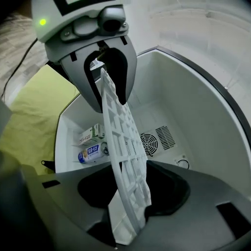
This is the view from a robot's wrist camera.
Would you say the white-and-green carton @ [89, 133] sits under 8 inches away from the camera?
No.
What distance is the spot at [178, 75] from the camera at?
Roughly 115 millimetres.
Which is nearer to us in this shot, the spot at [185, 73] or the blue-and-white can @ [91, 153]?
The spot at [185, 73], it seems.
